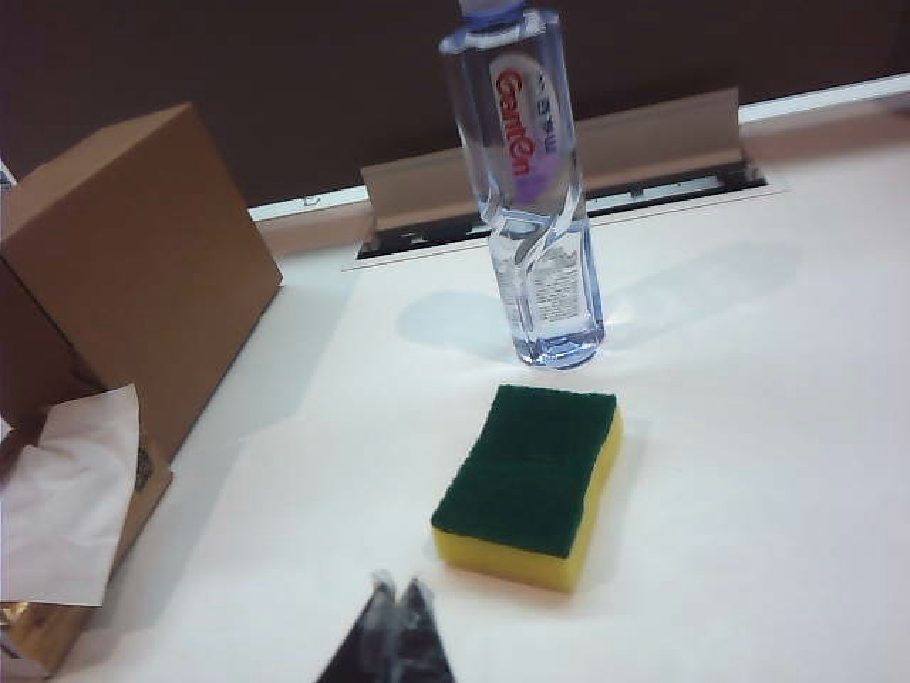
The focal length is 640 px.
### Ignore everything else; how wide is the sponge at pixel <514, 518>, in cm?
Just about 7 cm.

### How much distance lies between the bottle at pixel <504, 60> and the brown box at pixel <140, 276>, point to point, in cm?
Close to 28 cm.

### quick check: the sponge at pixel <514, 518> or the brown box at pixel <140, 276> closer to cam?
The closer one is the sponge.

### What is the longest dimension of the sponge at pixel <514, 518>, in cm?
It's 10 cm long.

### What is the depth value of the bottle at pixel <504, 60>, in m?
Close to 0.30 m.

